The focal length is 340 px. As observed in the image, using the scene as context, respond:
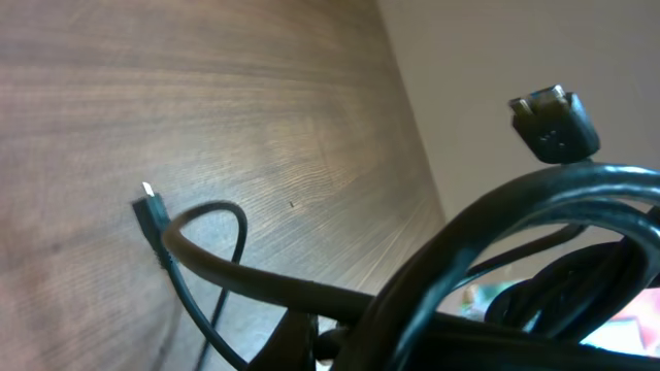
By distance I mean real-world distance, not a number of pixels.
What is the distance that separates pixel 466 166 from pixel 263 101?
59.9 centimetres

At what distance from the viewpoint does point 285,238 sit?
1.058 feet

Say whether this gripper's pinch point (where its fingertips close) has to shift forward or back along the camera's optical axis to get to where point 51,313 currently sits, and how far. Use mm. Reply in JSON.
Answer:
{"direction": "forward", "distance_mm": 69}

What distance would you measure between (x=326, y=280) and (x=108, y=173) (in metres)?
0.23

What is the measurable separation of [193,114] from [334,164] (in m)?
0.21

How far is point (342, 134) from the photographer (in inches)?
18.75

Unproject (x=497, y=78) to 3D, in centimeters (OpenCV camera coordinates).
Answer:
(36.1, -23.3, 71.8)

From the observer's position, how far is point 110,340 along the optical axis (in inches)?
7.20

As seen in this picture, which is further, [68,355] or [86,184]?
[86,184]

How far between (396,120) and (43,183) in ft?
2.00

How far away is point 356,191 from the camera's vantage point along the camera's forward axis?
1.541 feet

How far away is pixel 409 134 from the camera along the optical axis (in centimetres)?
74.8

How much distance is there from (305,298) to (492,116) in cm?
77.7

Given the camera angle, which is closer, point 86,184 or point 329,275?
point 86,184

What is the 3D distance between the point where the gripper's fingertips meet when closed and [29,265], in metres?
0.16

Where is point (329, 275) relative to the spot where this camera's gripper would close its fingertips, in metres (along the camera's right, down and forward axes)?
(0.000, 0.065, 0.273)

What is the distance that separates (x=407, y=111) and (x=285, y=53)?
443mm

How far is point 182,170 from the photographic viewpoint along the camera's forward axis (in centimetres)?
24.5

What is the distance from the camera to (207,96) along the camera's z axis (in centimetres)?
28.3

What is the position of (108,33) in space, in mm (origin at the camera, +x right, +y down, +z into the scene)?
(-149, -103, 222)

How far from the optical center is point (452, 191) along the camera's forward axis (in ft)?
2.71

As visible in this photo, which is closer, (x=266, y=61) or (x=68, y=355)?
(x=68, y=355)

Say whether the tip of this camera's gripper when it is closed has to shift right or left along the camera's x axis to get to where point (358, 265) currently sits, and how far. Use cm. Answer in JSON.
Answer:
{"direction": "right", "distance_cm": 3.6}

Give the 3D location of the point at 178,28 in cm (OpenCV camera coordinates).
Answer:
(-12.5, -13.0, 27.3)

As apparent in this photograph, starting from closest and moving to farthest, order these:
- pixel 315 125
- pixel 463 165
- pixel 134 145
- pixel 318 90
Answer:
1. pixel 134 145
2. pixel 315 125
3. pixel 318 90
4. pixel 463 165

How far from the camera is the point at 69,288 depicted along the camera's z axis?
173 mm

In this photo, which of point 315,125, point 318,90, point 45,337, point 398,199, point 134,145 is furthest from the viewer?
point 398,199
